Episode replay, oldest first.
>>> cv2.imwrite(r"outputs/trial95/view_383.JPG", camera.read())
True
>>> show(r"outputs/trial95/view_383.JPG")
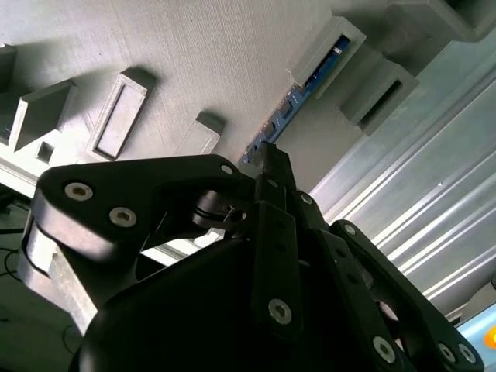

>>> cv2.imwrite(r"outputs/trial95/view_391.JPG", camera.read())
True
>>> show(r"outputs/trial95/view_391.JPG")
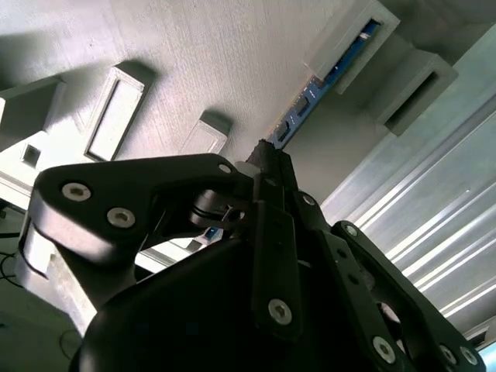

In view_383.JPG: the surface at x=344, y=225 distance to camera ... 0.127 metres.
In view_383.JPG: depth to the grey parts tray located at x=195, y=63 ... 0.169 metres.
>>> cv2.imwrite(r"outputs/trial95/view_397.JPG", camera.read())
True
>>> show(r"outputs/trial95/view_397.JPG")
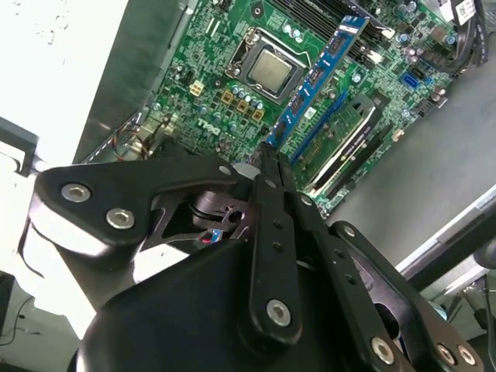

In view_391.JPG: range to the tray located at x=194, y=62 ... 0.151 metres.
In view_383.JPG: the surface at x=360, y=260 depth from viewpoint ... 0.114 metres.
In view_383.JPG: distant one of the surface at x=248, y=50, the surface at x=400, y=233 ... The surface at x=400, y=233.
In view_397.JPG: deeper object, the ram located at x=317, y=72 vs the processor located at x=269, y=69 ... The processor.
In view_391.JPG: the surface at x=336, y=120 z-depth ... 0.165 metres.
